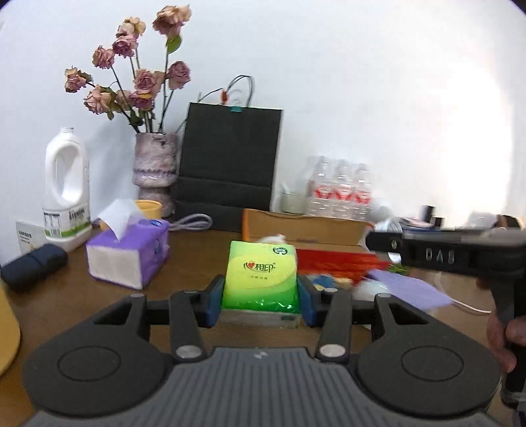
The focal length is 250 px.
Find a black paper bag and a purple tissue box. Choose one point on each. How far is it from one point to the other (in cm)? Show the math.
Black paper bag: pixel (230, 164), depth ≈ 60.6 cm
Purple tissue box: pixel (131, 256), depth ≈ 30.5 cm
Offset in the image plane ≈ 21.6 cm
Depth offset = 60.6 - 30.5 = 30.1 cm
Total distance = sqrt(offset in the image plane^2 + depth offset^2) = sqrt(21.6^2 + 30.1^2) = 37.0 cm
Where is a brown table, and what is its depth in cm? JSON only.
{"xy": [184, 263], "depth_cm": 43.0}
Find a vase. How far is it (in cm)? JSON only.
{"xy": [155, 171], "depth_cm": 59.9}
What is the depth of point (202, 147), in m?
0.595
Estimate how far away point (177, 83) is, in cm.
49.9
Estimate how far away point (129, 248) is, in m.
0.305
